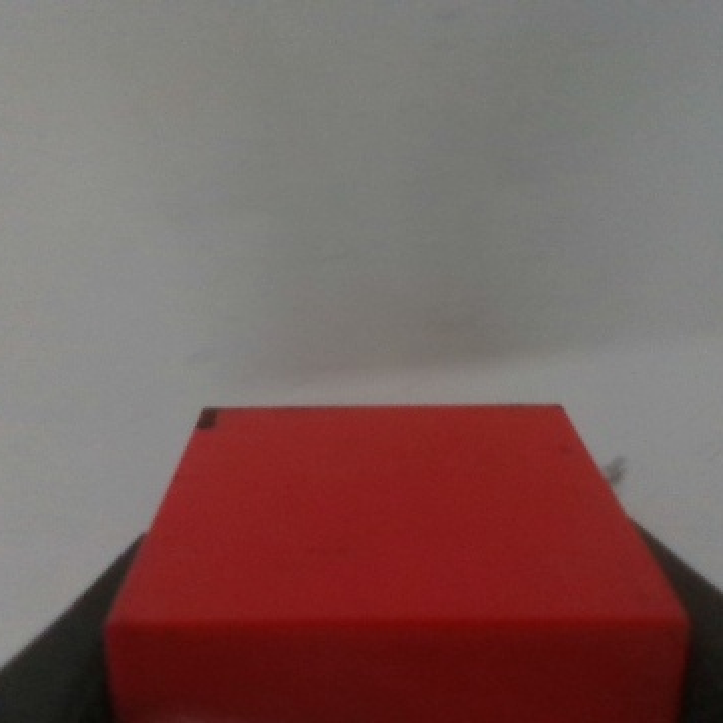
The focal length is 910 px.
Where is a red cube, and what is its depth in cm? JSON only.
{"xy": [394, 573], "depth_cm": 9.4}
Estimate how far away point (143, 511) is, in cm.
17.9
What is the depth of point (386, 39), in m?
0.161
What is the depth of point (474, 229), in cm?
16.8
